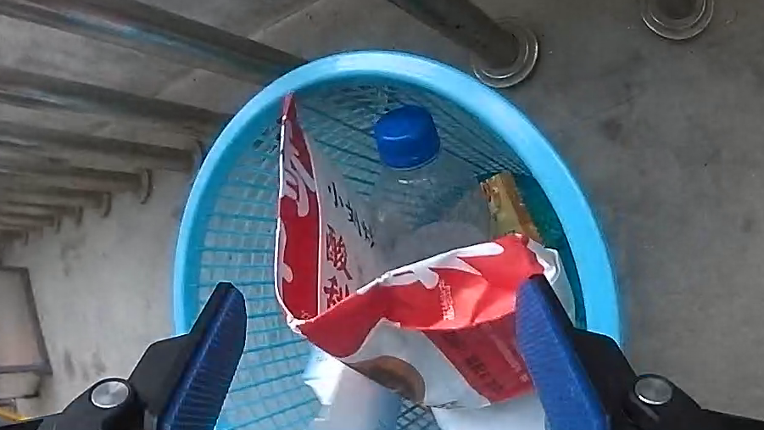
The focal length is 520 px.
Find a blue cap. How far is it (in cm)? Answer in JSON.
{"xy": [406, 136], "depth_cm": 25.0}
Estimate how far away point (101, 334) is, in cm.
83.6
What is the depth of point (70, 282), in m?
0.95
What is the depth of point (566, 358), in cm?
8.4
